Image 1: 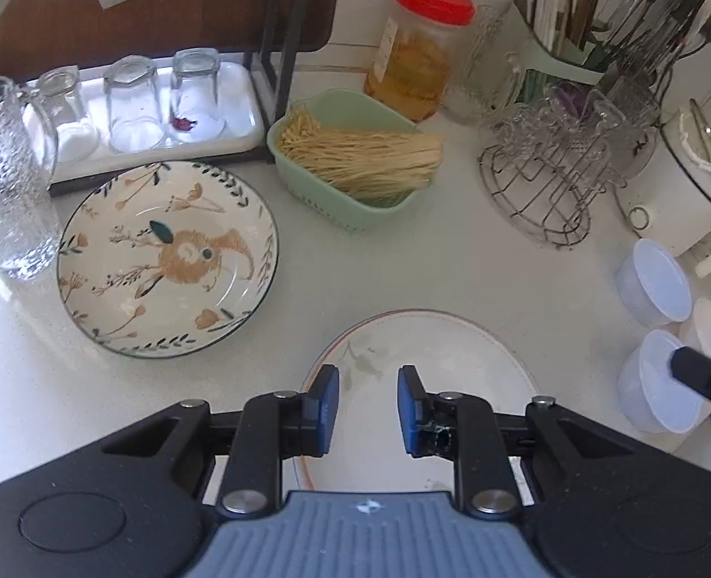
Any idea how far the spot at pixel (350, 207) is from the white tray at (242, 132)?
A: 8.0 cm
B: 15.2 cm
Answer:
B
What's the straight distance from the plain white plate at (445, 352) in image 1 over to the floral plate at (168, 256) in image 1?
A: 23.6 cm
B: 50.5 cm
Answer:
A
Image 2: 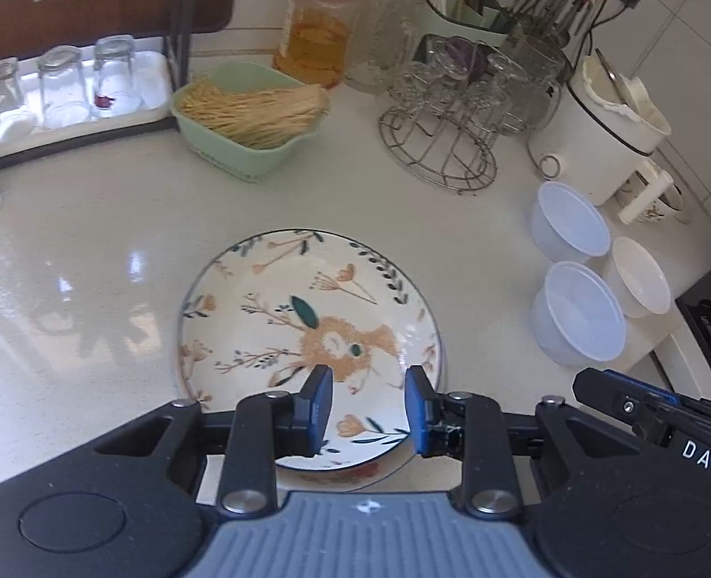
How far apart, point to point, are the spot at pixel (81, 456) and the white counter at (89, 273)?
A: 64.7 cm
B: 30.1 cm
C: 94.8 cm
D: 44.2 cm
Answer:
B
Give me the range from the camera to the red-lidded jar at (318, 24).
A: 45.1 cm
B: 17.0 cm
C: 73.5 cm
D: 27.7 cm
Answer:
A
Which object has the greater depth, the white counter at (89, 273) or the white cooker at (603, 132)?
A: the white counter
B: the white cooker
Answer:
B
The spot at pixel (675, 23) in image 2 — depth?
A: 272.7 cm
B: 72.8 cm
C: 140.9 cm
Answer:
B
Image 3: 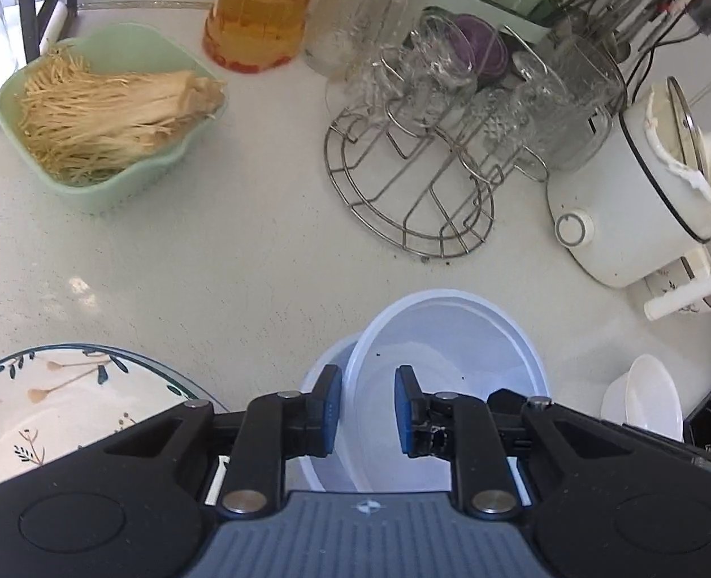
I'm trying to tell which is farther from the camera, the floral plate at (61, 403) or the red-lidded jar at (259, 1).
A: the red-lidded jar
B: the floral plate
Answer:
A
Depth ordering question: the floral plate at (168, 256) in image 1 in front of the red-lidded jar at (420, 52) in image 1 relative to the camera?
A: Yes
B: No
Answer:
A
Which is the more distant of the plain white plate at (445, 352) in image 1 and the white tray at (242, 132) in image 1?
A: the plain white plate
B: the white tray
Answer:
B
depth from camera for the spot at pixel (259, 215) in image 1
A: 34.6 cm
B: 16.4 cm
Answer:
A
